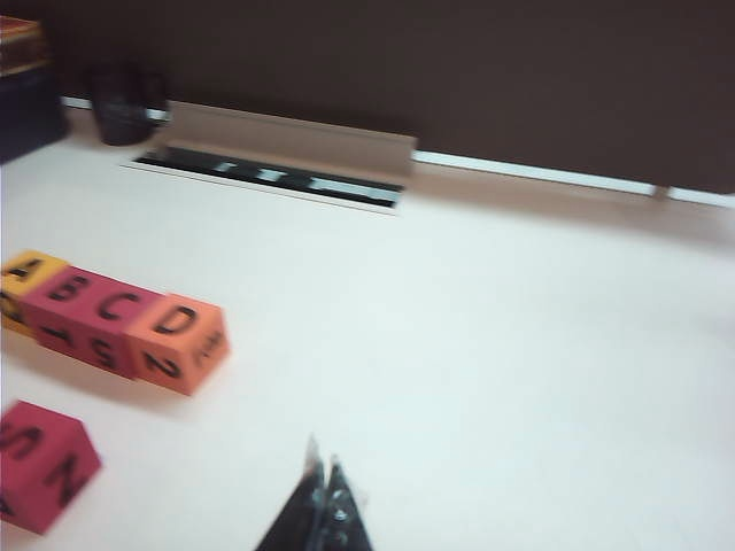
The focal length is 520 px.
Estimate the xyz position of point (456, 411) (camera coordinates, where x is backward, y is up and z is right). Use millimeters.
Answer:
(-397, -105, 63)

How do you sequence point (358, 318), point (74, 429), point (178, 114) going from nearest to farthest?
point (74, 429) < point (358, 318) < point (178, 114)

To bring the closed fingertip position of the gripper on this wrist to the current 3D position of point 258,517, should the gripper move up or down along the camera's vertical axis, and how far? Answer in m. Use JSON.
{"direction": "down", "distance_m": 0.114}

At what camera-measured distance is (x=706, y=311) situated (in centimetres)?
50.1

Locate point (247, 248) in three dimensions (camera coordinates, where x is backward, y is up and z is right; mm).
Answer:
(-561, 27, -136)

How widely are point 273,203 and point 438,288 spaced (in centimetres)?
24.5

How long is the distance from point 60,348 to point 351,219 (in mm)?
322

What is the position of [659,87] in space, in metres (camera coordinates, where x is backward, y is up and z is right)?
(-0.586, 0.208, 0.319)

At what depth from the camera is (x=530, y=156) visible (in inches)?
26.81

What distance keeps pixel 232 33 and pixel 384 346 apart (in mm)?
491

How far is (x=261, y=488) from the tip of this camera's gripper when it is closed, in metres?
0.275

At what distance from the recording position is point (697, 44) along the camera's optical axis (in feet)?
1.801

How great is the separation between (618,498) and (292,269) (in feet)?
1.133

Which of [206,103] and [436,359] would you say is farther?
[206,103]

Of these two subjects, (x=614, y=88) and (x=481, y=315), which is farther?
(x=614, y=88)

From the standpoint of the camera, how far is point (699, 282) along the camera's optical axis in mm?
538

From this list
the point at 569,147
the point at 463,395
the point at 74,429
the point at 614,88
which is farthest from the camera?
the point at 569,147

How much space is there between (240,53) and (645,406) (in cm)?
63.6

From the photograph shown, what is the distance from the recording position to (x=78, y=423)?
320 millimetres

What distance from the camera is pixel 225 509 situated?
1.081 ft

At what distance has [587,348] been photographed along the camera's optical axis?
45.7 centimetres

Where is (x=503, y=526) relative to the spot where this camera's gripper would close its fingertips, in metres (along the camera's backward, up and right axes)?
(-0.231, -0.120, 0.090)

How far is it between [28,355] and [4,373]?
22 mm

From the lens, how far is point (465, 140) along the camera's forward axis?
691 millimetres

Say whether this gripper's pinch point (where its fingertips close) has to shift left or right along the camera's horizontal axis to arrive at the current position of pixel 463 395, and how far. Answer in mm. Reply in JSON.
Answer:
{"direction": "right", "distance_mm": 79}

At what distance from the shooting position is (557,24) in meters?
0.576

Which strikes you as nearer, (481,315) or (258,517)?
(258,517)
